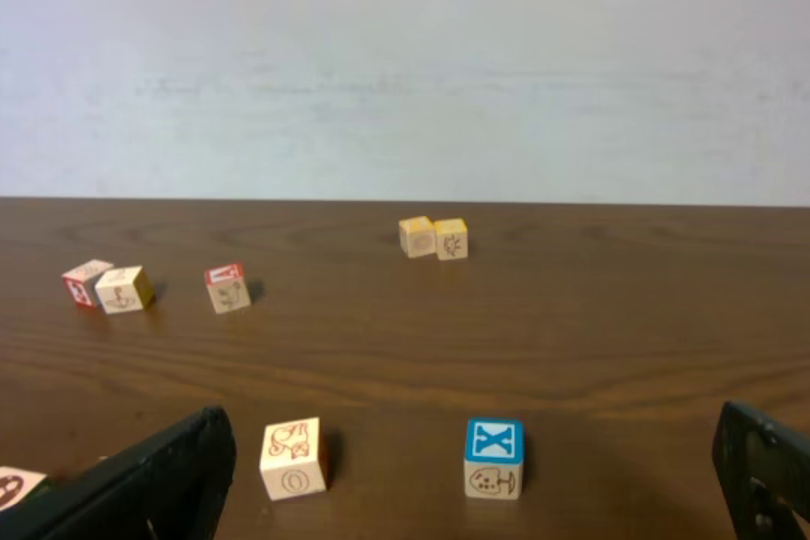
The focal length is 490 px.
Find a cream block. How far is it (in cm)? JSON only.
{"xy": [293, 459], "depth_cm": 25.6}
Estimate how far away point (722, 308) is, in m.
0.413
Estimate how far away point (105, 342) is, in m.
0.390
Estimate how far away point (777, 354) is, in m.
0.361
